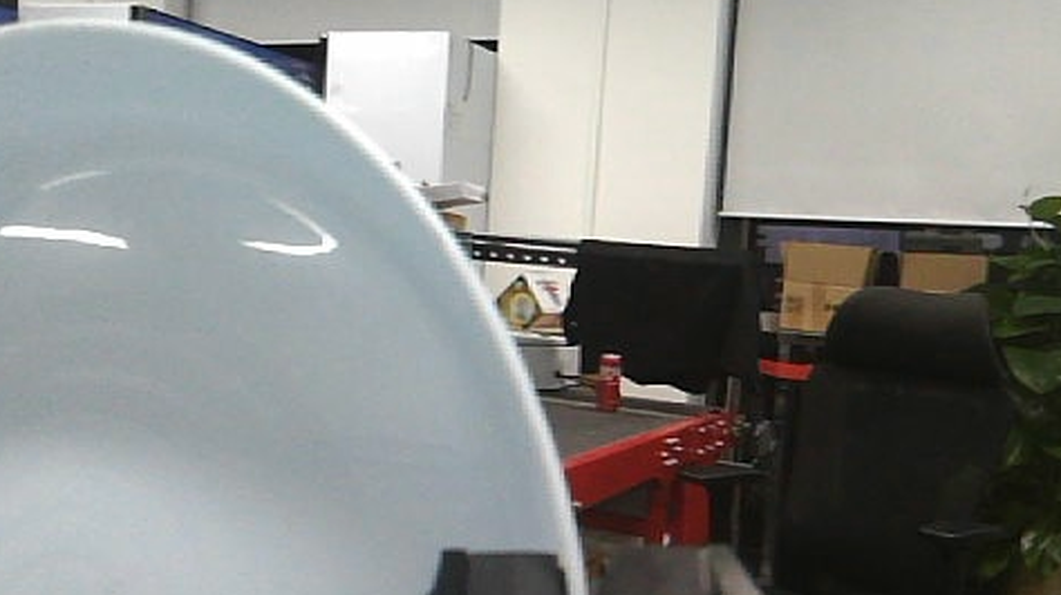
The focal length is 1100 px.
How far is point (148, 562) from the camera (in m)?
0.167
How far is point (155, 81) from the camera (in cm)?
16.0
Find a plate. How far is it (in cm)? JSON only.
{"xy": [155, 495], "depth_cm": 16.8}
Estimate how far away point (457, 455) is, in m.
0.150
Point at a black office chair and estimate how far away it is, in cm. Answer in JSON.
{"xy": [880, 470], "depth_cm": 215.6}
